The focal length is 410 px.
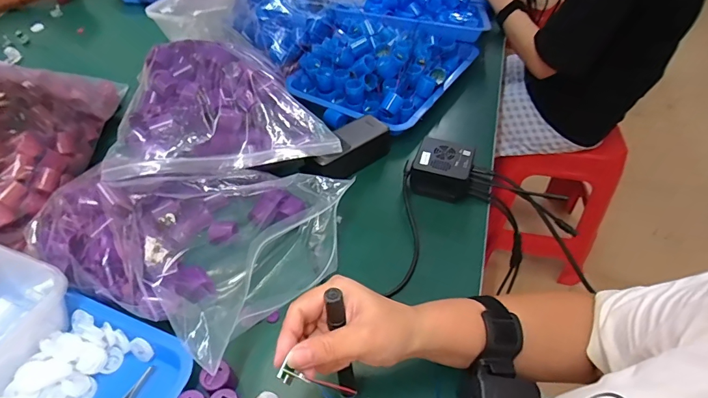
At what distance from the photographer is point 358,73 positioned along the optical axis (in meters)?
0.706

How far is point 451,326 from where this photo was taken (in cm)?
34.3

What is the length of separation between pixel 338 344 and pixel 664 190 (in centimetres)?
218.8

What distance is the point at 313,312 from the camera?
316 mm

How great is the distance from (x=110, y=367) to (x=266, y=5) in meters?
0.641

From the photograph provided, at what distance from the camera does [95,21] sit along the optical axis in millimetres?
1159

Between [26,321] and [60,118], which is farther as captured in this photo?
[60,118]

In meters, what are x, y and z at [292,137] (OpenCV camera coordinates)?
(-0.083, -0.083, 0.552)

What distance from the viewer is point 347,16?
0.820 meters

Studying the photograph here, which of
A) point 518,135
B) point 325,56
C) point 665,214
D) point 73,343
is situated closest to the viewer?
point 73,343

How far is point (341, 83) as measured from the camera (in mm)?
692

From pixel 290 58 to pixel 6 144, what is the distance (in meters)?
0.456

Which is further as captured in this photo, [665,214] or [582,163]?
[665,214]

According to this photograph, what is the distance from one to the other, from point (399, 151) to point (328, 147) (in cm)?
15.9

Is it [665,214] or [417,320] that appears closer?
[417,320]

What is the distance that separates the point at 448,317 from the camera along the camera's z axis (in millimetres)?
351

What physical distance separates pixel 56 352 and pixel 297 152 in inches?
13.32

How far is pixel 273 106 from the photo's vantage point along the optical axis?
1.825 ft

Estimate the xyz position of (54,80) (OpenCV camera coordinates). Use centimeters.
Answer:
(-47.8, -18.9, 65.1)

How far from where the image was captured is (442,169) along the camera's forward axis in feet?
1.835

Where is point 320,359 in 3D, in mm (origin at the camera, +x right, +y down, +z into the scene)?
(-24, 115, 292)

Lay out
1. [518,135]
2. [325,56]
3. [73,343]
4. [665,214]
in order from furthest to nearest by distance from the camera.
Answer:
[665,214]
[518,135]
[325,56]
[73,343]
